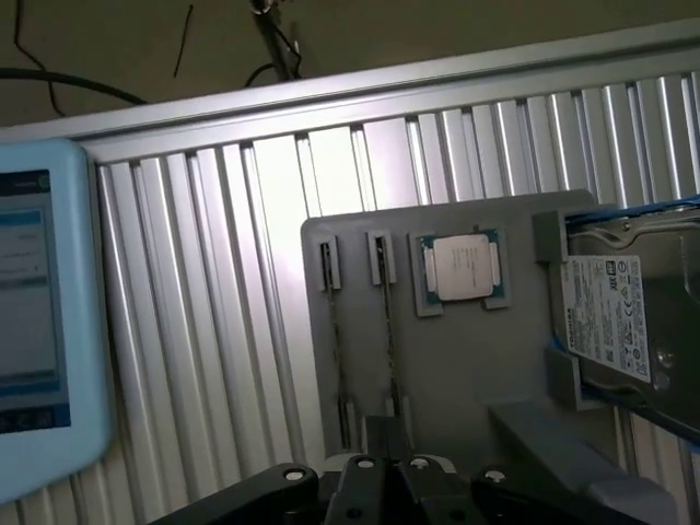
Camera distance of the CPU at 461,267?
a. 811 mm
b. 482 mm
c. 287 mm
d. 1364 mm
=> c
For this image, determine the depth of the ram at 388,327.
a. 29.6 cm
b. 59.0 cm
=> a
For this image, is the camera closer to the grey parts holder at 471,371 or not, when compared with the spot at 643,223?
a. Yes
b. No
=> b
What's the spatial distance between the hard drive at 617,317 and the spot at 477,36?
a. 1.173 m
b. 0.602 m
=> a
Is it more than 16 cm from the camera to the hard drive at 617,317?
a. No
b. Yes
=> b
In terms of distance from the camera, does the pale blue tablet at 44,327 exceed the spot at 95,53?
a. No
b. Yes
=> a
